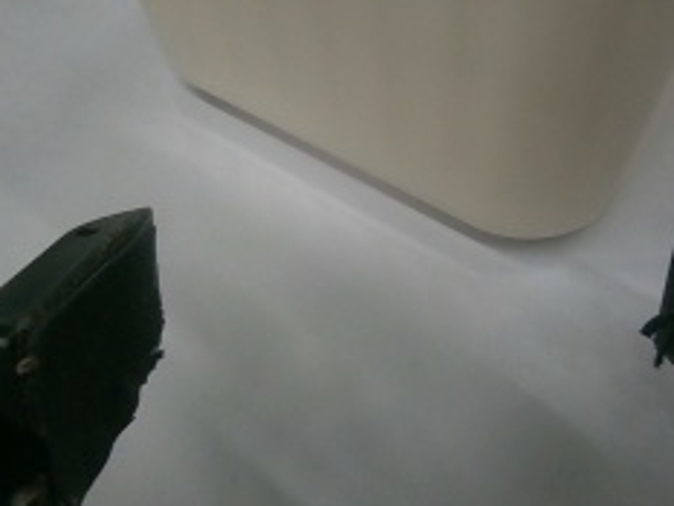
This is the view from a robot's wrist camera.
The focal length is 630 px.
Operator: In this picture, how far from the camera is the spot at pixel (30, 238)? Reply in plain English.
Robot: It's about 6.2 inches away.
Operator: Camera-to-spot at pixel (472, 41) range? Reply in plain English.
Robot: Somewhere near 3.8 inches.
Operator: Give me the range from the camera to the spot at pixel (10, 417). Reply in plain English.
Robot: It's roughly 2.6 inches from the lens.
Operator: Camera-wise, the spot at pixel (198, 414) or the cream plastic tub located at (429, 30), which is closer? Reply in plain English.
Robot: The cream plastic tub located at (429, 30) is nearer the lens.
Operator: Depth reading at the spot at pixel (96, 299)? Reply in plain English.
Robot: It's 3.0 inches away.
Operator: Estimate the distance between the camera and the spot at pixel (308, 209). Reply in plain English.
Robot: Estimated at 6.1 inches.
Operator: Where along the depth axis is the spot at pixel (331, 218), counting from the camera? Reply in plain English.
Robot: Around 6.1 inches.
